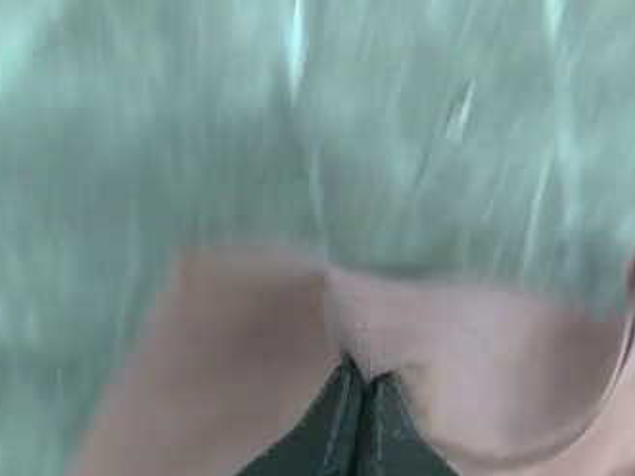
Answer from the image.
Tell me whether the spot at (446, 169) is closer to the camera than the spot at (137, 421).
A: Yes B: No
Answer:
B
Tell me whether the spot at (41, 413) is closer to the camera than the spot at (382, 325).
A: No B: Yes
Answer:
B
Estimate the camera's range to the spot at (438, 292).
A: 38.7 centimetres B: 62.1 centimetres C: 24.2 centimetres D: 15.1 centimetres
Answer:
C
